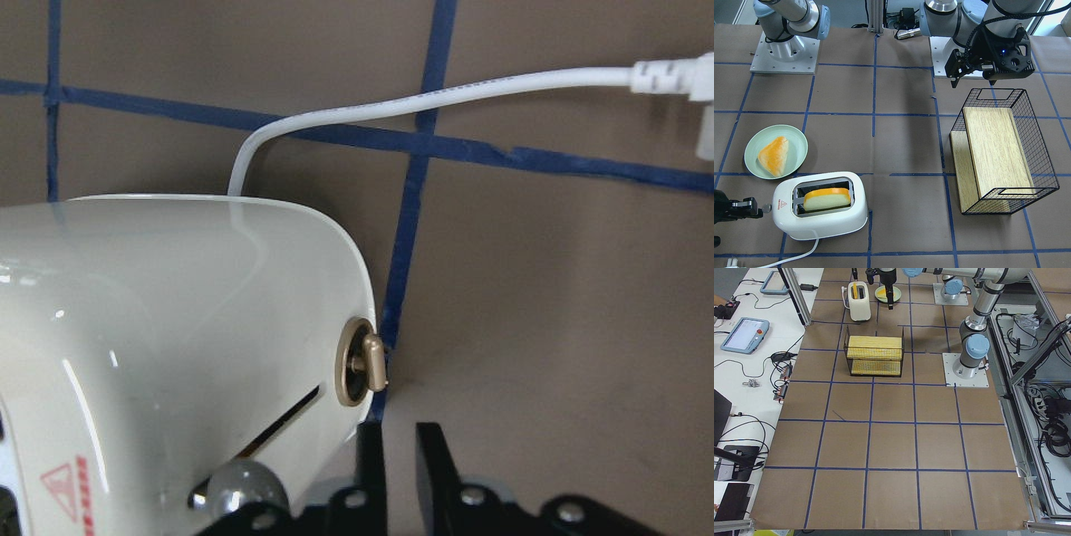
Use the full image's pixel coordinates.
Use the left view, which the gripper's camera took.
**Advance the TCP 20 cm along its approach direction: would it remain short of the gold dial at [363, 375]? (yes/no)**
no

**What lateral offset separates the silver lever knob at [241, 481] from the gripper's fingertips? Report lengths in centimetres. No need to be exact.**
4 cm to the left

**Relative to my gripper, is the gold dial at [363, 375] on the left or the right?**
left

